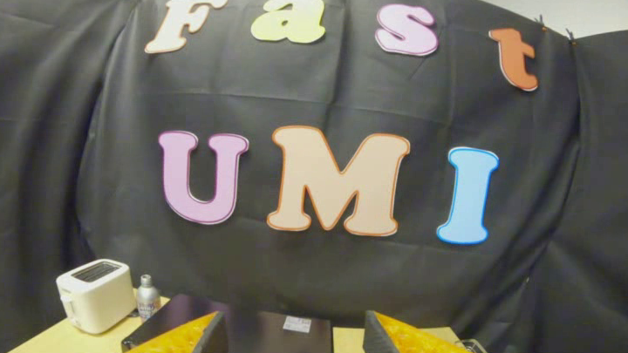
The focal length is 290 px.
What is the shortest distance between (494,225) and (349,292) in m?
0.486

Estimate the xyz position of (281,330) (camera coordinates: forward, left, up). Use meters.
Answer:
(0.440, 0.058, -0.316)

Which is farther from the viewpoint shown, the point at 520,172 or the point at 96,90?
the point at 96,90

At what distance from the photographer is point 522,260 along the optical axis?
728 mm

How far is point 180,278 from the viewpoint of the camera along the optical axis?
80.0cm

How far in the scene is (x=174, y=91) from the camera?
79.3cm

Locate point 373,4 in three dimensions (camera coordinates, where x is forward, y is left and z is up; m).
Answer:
(0.739, -0.192, 0.634)

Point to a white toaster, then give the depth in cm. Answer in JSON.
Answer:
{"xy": [95, 294], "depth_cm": 48.2}

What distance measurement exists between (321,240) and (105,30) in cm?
121.9

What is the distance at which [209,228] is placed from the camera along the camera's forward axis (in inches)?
30.92

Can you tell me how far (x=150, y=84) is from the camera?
0.800 metres

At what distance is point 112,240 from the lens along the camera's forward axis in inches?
32.12

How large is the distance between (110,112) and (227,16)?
0.552m

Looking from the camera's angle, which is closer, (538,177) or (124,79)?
(538,177)

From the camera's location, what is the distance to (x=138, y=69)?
802 millimetres

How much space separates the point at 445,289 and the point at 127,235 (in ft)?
3.454

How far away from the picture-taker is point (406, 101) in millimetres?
733

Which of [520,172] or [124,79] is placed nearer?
[520,172]

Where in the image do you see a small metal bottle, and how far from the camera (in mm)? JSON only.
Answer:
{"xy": [146, 295], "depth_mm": 560}
